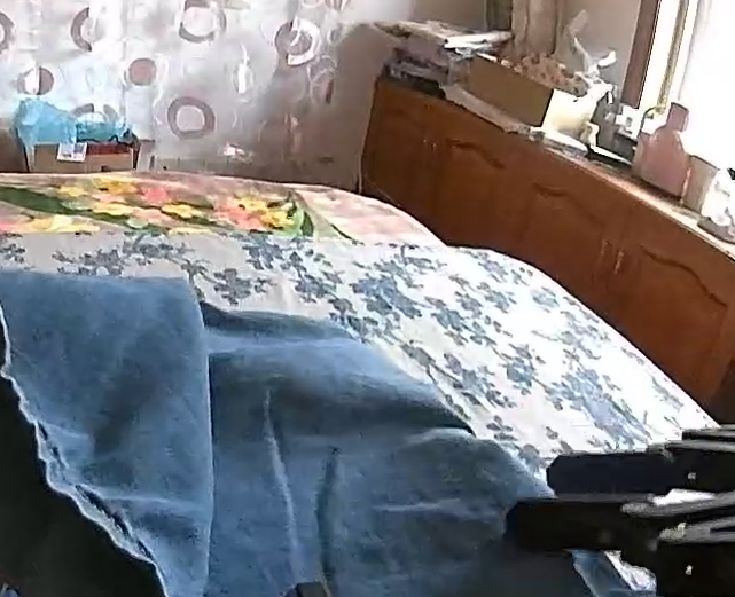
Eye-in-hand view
### is the surface at [524, 546] more distant from the lens than the surface at [124, 148]
no

### Of the surface at [186, 409] and the surface at [413, 135], which is a longer way from the camera?
The surface at [413, 135] is further.

### please estimate depth for the surface at [163, 368]
No need to be exact.
0.2 m, roughly.

### Depth estimate for the surface at [250, 15], please. No need to be exact.
2.0 m, roughly.

### what depth is the surface at [149, 167] at
No need to be exact.
It's roughly 2.1 m from the lens.

### need distance the surface at [149, 167] to the surface at [163, 368]
No need to be exact.
Somewhere around 2.0 m.

### distance from the surface at [413, 135] to the surface at [186, 409]? No need to be exact.
I'd say 2.1 m.

